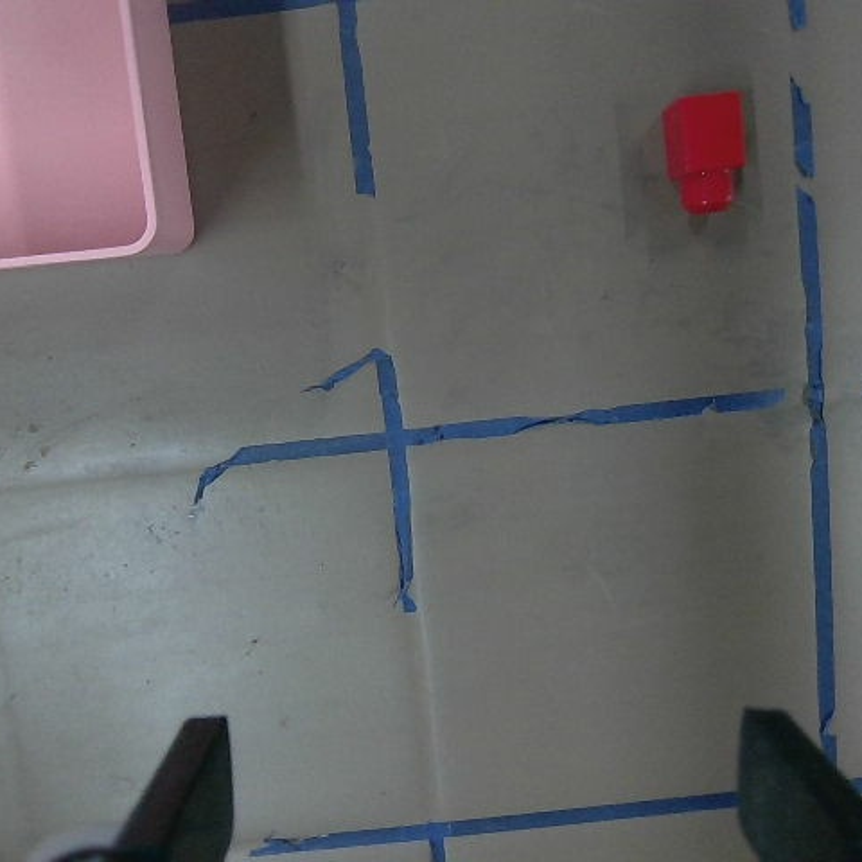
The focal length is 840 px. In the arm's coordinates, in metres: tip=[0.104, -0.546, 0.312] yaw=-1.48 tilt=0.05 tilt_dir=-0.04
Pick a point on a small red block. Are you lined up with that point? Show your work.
Small red block: pixel (704, 126)
Going straight down, the gripper lands at: (438, 496)
Gap right in the picture: about 0.136 m
Gap up in the picture: about 0.189 m
Picture right, in the arm's axes = (cos(yaw), sin(yaw)) = (cos(-1.48), sin(-1.48)) = (0.091, -0.996)
Picture up, in the arm's axes = (-sin(yaw), cos(yaw)) = (0.996, 0.091)
Move = gap right * picture right + gap up * picture up = 0.136 * (0.091, -0.996) + 0.189 * (0.996, 0.091) = (0.201, -0.118) m
New position = tip + move = (0.104, -0.546) + (0.201, -0.118) = (0.305, -0.664) m
Length of the move = sqrt(0.201^2 + (-0.118)^2) = 0.233 m
Lined up (within 0.02 m)? 0.233 >= 0.02, so no
